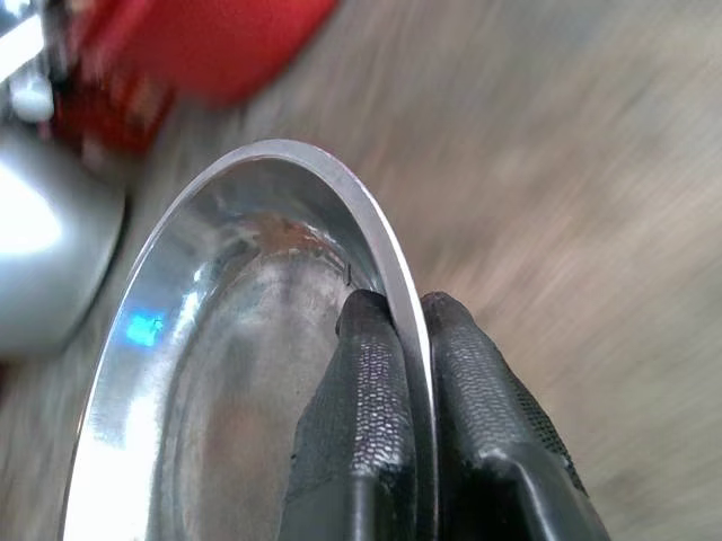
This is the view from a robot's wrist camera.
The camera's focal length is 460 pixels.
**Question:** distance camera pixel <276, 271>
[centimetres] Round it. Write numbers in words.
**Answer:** seventeen centimetres

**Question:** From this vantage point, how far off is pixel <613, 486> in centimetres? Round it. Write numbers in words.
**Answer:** nine centimetres

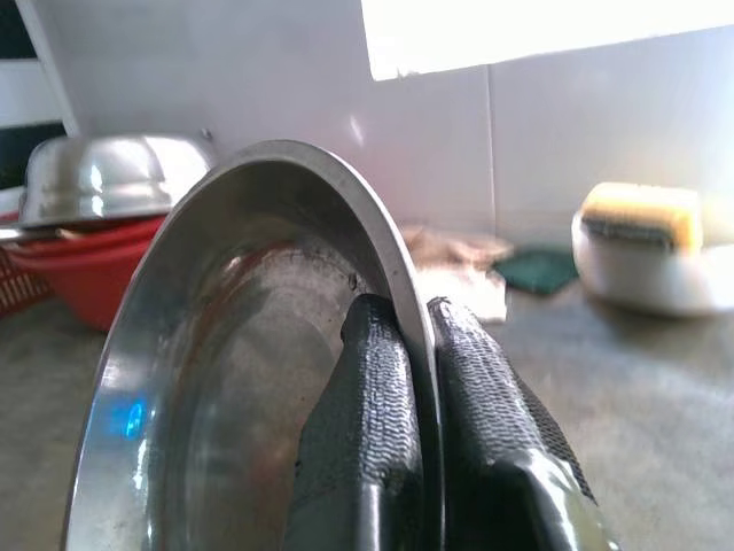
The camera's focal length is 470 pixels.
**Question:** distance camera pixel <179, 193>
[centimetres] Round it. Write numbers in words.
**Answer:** forty-three centimetres

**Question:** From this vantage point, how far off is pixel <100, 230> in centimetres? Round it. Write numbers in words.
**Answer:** forty-one centimetres

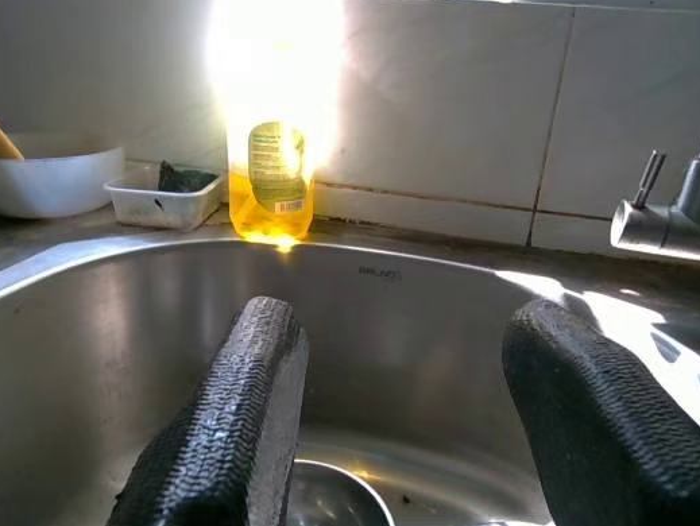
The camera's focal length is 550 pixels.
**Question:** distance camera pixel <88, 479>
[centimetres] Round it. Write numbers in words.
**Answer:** forty-one centimetres

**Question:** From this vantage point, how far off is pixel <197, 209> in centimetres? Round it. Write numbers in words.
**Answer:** forty-six centimetres

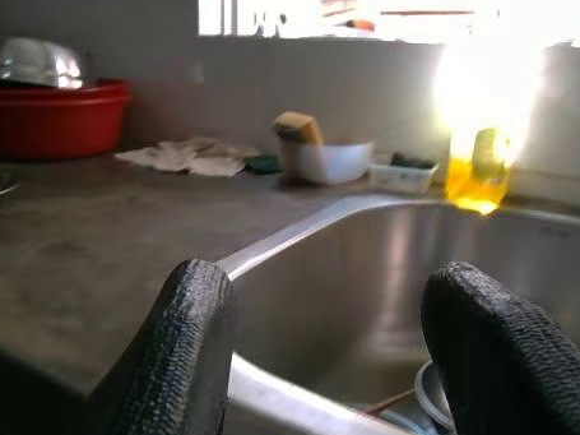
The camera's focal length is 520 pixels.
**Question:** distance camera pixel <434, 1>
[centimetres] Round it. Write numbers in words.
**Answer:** ninety-six centimetres

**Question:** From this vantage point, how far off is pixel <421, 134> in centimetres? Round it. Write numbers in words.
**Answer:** seventy-three centimetres

